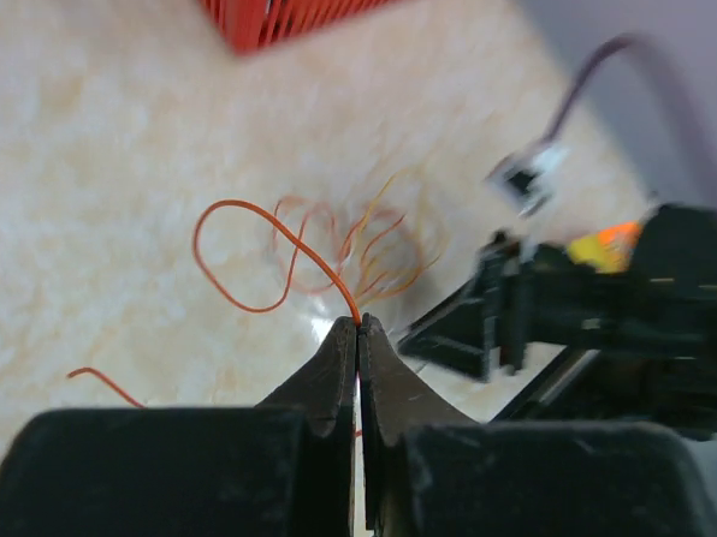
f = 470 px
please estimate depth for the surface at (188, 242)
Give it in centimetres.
Looks like 39.4 centimetres.
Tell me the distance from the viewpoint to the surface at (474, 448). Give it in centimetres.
It's 3.2 centimetres away.
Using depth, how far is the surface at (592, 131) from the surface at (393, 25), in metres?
Approximately 0.289 metres.
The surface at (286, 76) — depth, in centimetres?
46.7 centimetres from the camera.
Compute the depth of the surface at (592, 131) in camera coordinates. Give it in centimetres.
60.3 centimetres, roughly.
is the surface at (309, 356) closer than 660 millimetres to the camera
Yes.
